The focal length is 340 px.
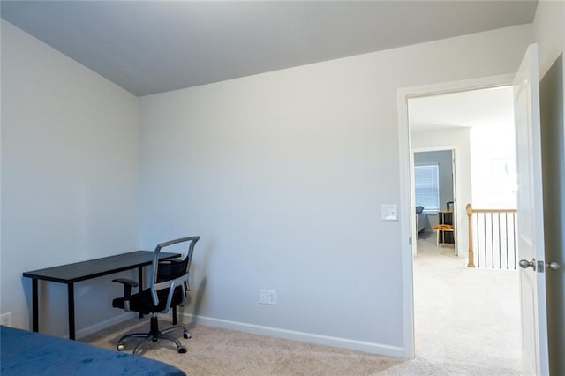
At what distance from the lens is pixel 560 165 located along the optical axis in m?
1.68

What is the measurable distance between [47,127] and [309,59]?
2.22 m

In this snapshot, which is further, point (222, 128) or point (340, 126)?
point (222, 128)

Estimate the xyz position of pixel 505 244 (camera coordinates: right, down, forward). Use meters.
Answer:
(3.54, 0.90, 5.37)

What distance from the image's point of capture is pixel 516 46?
2207mm

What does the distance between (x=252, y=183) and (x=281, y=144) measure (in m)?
0.44

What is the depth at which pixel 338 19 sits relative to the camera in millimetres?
2234

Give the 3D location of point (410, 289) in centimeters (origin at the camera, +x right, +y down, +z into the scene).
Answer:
(93, 74, 246)

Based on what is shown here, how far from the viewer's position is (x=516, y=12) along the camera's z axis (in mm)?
2064

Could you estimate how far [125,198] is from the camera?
3.48 metres

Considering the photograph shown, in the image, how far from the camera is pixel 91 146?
10.3 ft

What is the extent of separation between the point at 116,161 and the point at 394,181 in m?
2.66

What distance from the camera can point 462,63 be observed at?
92.1 inches

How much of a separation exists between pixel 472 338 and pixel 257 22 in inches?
118

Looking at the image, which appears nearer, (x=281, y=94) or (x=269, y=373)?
(x=269, y=373)

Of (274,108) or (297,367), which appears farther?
(274,108)

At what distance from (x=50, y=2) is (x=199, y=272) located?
2429 millimetres

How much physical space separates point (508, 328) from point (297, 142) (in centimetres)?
248

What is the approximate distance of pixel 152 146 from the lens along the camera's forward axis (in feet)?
11.7

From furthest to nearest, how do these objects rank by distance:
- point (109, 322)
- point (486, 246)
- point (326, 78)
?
point (486, 246) > point (109, 322) > point (326, 78)

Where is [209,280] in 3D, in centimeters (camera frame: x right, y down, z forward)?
(-70, 89, 324)

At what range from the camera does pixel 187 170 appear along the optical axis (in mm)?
3369

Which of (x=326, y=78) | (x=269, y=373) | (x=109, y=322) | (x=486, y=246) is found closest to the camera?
(x=269, y=373)
